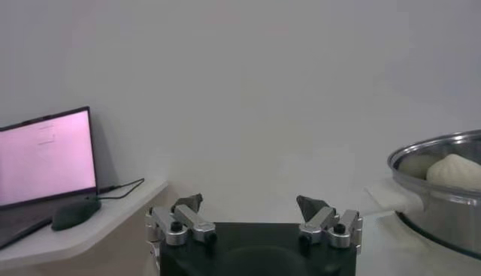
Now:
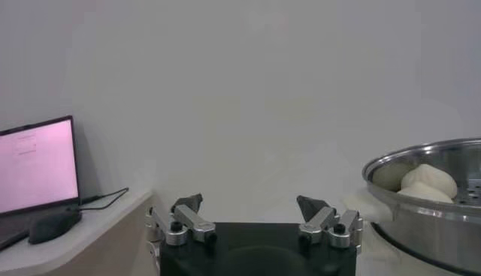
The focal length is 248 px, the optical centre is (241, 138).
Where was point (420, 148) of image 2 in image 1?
[450, 137]
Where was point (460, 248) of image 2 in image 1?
out of view
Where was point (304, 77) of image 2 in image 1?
[322, 66]
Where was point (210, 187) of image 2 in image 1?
[225, 178]
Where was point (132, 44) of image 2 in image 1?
[147, 34]
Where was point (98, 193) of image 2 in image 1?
[114, 183]
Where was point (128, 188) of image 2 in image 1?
[144, 179]
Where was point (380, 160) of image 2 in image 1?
[406, 150]
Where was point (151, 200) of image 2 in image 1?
[166, 191]
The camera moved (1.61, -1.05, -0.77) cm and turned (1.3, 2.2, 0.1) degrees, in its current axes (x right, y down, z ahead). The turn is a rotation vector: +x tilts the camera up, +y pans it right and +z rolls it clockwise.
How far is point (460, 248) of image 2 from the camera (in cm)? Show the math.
Same point in image 1: out of view, so can't triangulate
Estimated depth ≈ 24.6 cm
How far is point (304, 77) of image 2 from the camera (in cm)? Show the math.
Same point in image 1: (322, 66)
Lens distortion: small
Corrected for the turn = (322, 66) rotated by (-1.3, -2.2, -0.1) degrees = (311, 73)
Shift in x = 311 - 304 = 7 px, too small to triangulate
Estimated depth ≈ 63.3 cm
